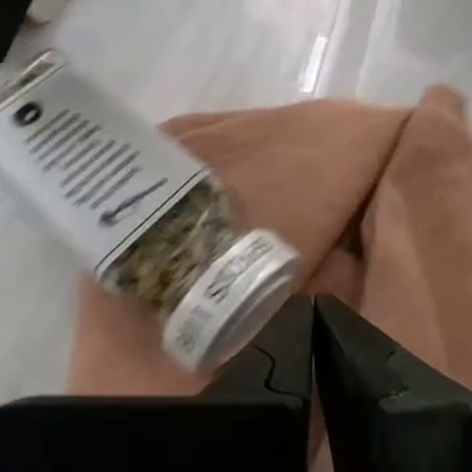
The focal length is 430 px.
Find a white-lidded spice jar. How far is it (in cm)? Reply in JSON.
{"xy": [122, 192], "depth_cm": 11.7}
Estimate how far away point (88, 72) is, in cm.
18.7
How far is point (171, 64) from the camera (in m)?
0.195
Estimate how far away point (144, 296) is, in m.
0.115
